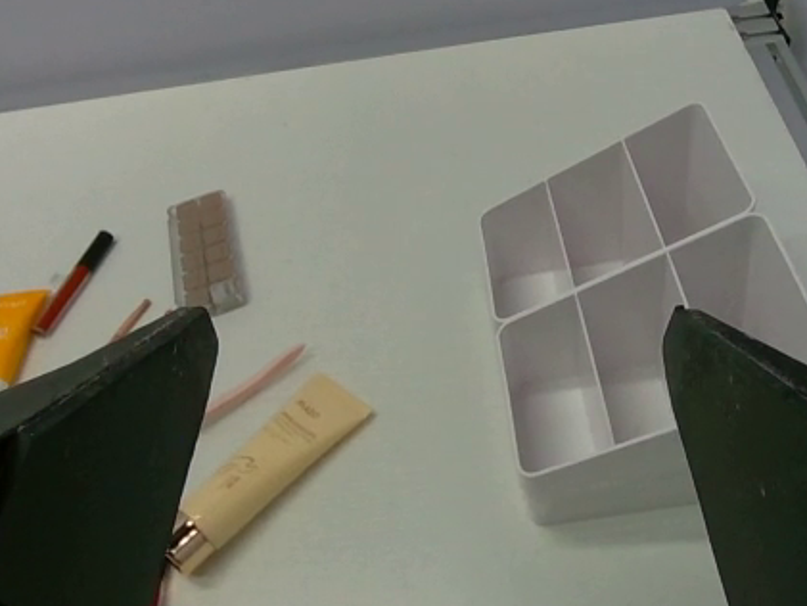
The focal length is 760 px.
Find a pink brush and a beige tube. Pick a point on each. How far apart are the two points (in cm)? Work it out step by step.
Pink brush: at (234, 397), depth ≈ 51.0 cm
Beige tube: at (322, 413), depth ≈ 49.0 cm
Gap in the image plane ≈ 6.3 cm
Depth gap = 51.0 − 49.0 = 2.0 cm
Straight-line distance = √(gap in the image plane² + depth gap²) = √(6.3² + 2.0²) = 6.6 cm
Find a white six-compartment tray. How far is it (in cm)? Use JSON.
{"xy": [646, 229], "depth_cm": 44.2}
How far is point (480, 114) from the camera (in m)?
0.685
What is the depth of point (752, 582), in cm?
10.6
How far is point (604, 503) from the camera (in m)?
0.405
